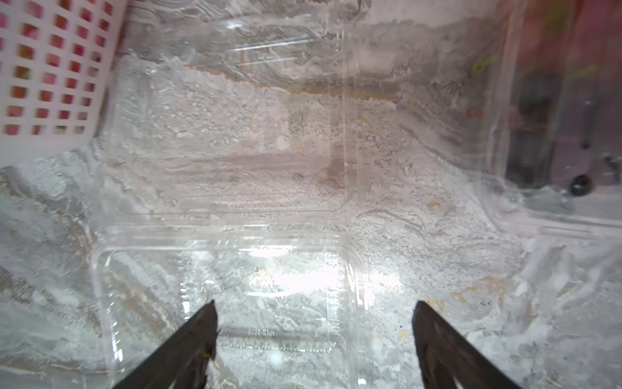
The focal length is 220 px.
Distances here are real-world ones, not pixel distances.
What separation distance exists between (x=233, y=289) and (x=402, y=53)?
0.216m

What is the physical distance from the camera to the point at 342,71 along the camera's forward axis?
156mm

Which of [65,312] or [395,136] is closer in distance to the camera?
[395,136]

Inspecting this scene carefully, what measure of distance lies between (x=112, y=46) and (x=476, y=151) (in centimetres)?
27.5

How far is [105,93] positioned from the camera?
181 millimetres

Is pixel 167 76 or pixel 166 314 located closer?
pixel 167 76

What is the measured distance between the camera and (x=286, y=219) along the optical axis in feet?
0.576

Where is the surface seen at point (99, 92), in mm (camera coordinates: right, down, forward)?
(-163, -71, 168)

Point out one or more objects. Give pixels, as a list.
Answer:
- open clear container (222,286)

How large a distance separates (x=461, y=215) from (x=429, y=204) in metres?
0.024

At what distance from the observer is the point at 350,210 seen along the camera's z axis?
168 mm

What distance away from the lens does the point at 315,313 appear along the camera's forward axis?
183 millimetres

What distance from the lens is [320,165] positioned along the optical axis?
0.167 metres

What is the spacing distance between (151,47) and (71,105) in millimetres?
67

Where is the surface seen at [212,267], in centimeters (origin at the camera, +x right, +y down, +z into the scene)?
(-8.6, 6.3, 19.0)

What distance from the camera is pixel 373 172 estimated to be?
6.39 inches

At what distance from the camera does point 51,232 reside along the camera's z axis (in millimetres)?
207

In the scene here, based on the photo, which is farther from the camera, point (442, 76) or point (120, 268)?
point (120, 268)
